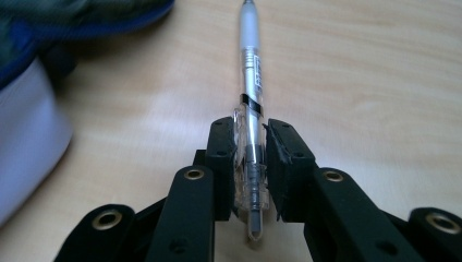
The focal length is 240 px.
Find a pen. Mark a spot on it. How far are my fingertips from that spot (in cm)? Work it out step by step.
Where the fingertips would meet: at (249, 144), depth ≈ 11.2 cm
Pen: at (251, 189), depth ≈ 8.8 cm
Forward = object depth − fingertip depth = 8.8 − 11.2 = -2.4 cm
Right of the fingertips ≈ -0.1 cm
Down from the fingertips ≈ 1.5 cm
Distance = √(forward² + right² + down²) = √((-2.4)² + (-0.1)² + 1.5²) = 2.8 cm
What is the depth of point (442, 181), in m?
0.111
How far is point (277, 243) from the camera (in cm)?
9.7
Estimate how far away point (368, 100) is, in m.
0.131
